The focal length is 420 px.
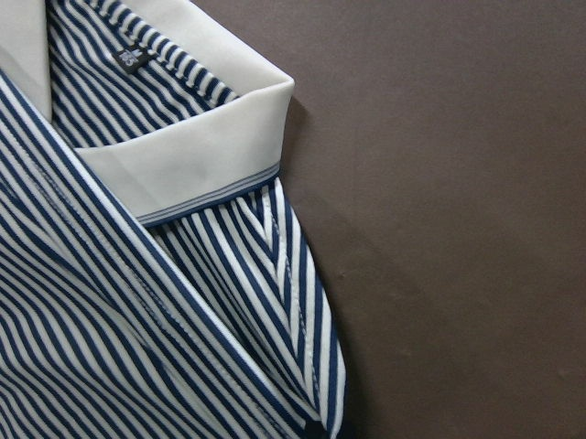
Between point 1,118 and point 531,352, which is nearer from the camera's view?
point 531,352

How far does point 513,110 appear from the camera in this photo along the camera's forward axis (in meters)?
0.170

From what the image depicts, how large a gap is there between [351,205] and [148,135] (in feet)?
0.316

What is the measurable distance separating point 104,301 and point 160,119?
8.6 cm

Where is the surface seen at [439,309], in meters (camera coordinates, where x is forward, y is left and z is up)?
(0.170, -0.059, -0.037)

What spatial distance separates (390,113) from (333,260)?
0.067 meters

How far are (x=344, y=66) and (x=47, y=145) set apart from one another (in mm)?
135

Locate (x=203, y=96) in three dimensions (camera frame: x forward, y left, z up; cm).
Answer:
(19.1, 4.1, 5.5)

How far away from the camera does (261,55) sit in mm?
195

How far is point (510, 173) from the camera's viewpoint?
0.553ft

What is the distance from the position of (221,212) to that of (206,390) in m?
0.074

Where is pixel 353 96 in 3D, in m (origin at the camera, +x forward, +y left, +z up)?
(0.184, -0.026, 0.053)

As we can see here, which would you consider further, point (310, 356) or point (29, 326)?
point (29, 326)

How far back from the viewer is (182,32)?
194 mm

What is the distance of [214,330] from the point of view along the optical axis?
0.556 ft

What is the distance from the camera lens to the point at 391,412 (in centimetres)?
17.1

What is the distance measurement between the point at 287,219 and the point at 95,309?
0.094 m

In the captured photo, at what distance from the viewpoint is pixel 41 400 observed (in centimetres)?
19.6

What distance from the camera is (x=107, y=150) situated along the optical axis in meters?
0.196

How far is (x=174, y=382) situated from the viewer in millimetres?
176

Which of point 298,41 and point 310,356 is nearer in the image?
point 310,356
